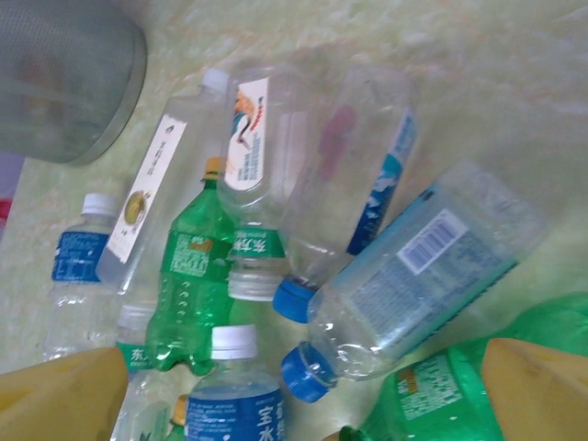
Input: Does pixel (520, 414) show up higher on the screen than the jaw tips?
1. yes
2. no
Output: 2. no
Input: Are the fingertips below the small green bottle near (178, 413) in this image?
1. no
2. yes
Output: 1. no
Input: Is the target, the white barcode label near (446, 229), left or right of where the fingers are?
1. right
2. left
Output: 1. right
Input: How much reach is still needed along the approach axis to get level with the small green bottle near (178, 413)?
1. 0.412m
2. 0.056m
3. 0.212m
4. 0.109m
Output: 4. 0.109m
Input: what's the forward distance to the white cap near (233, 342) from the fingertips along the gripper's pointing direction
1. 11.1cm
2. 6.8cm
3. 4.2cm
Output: 1. 11.1cm
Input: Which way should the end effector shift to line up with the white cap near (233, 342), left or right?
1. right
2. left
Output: 2. left
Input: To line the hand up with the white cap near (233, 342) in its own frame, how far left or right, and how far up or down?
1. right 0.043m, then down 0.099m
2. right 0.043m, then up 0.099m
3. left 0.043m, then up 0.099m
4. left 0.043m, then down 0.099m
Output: 4. left 0.043m, then down 0.099m
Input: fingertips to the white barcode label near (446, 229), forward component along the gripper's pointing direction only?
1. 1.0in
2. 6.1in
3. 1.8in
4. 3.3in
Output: 4. 3.3in
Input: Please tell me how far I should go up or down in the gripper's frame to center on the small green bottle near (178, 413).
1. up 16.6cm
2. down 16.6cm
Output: 2. down 16.6cm
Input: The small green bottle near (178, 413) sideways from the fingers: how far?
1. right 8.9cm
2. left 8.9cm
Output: 2. left 8.9cm
